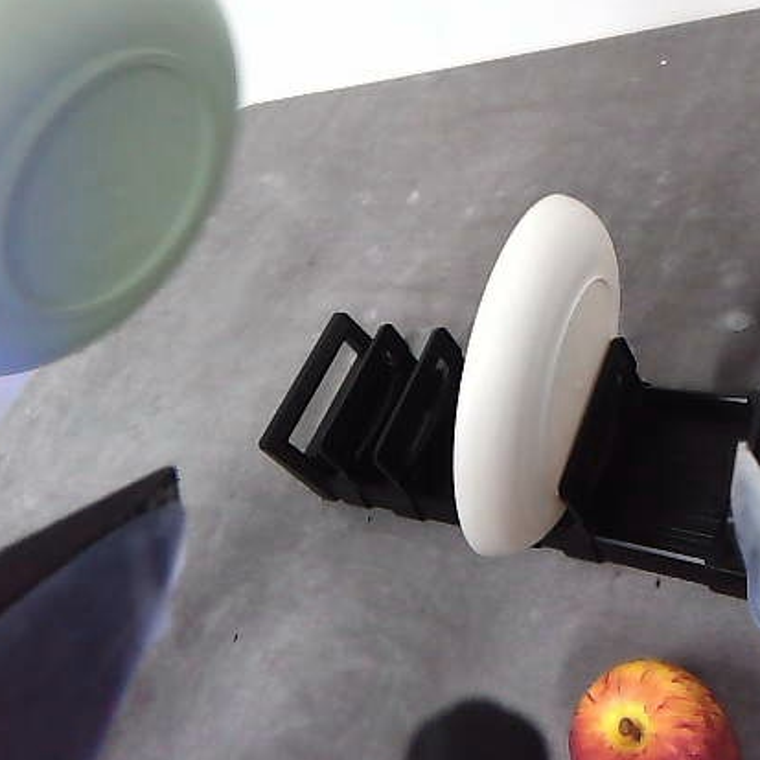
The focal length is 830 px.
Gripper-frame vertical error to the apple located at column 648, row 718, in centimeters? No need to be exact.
22 centimeters down.
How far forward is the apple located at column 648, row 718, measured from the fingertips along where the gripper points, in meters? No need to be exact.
~0.16 meters.
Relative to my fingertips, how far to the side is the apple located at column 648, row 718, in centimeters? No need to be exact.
8 centimeters right.
